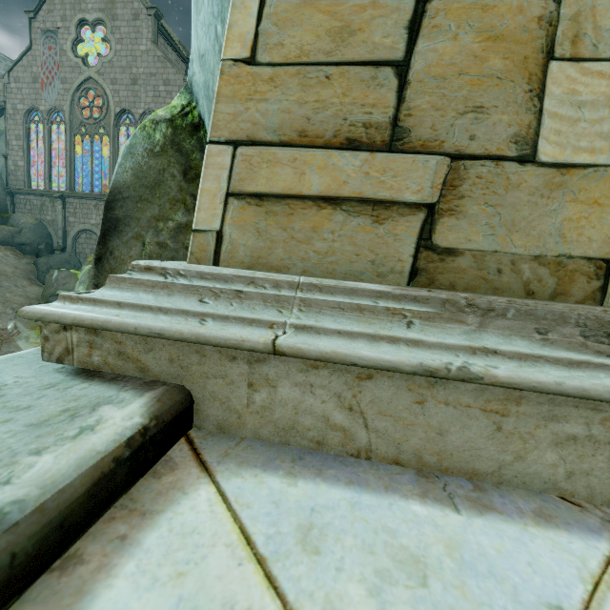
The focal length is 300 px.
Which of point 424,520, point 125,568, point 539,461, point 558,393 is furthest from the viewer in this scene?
point 539,461

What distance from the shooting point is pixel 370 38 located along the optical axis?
1099 mm

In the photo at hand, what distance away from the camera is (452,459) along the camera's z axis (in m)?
0.85

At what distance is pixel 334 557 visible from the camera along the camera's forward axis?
1.91 feet

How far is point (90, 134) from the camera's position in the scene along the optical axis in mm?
25859

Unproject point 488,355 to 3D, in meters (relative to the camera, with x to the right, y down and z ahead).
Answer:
(0.50, 0.14, 0.83)

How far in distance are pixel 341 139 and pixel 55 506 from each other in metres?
1.26

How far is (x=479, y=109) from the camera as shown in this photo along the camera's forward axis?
3.45 ft

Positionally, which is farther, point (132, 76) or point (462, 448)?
point (132, 76)

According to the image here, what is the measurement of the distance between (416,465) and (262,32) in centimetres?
159

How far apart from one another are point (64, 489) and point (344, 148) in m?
1.22

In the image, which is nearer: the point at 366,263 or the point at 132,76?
the point at 366,263

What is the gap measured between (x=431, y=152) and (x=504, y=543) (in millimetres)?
1136

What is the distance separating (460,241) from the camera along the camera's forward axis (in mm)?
1077

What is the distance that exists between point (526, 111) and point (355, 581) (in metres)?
1.41

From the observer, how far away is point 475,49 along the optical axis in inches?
41.3

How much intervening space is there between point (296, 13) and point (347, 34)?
21 cm

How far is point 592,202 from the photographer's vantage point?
3.32 ft

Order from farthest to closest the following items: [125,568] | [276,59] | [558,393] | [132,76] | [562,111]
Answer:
[132,76]
[276,59]
[562,111]
[558,393]
[125,568]

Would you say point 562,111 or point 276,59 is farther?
point 276,59

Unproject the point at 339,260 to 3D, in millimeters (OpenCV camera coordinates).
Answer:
(130, -166, 1144)

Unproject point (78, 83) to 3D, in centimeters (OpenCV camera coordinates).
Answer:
(-1874, -1835, 2525)

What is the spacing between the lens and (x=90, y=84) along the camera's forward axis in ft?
82.6
